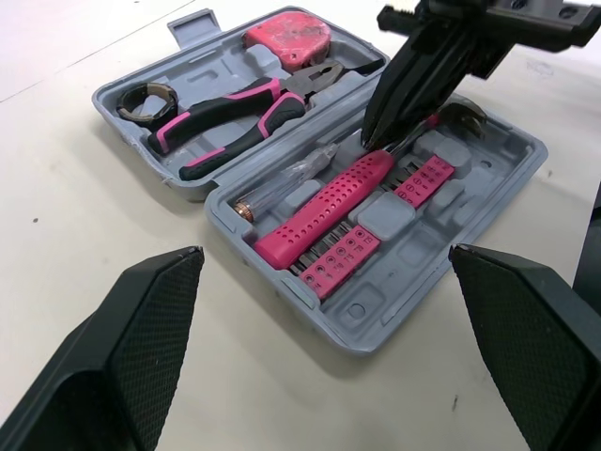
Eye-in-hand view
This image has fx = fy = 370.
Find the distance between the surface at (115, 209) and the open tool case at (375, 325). 16.8 cm.
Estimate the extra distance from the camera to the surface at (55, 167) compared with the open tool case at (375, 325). 8.0 cm.
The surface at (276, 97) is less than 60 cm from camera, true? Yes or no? Yes.
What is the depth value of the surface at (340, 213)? 20.4 cm.
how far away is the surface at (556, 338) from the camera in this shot 6.1 cm.
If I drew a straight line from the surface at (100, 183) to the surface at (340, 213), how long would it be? 15.7 cm.
